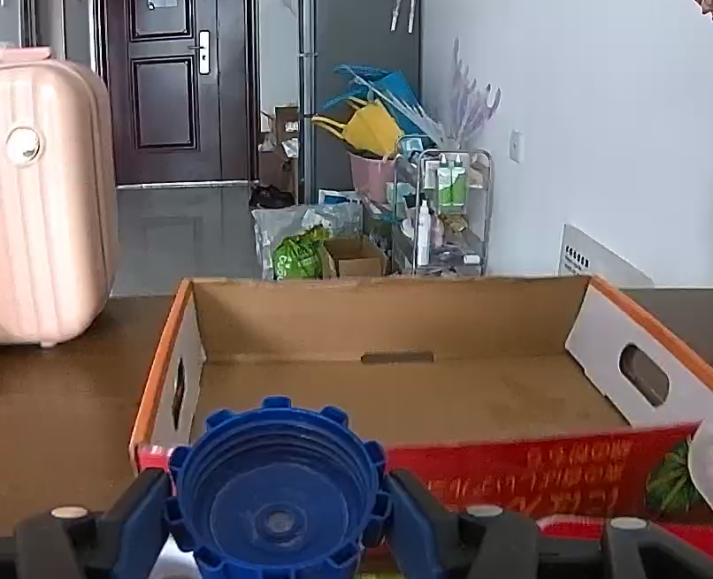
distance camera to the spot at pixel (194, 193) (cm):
455.1
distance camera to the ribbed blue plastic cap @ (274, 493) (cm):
15.2
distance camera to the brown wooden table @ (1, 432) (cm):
39.5
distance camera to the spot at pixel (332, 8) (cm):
288.4
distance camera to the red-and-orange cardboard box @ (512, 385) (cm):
49.2
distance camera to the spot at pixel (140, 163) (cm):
462.6
